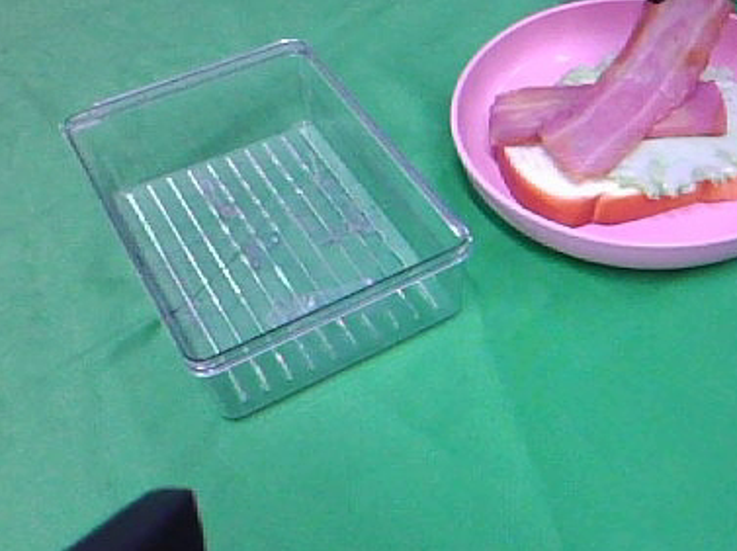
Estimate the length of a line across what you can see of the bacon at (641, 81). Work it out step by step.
Actual size ≈ 4.0 cm
Edges: (616, 60), (673, 108)
Size in the image = √((673 - 616)² + (108 - 60)²) = 75 px
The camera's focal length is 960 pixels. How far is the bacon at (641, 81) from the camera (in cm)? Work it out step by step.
Distance = focal length × actual size / size in the image = 960 × 4.0 / 75 = 51.2 cm
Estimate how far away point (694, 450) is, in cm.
41.7
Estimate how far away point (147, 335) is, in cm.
45.9
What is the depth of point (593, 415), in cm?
42.9
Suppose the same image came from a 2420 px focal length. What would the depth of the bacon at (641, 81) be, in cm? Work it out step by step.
Distance = focal length × actual size / size in the image = 2420 × 4.0 / 75 = 129.1 cm
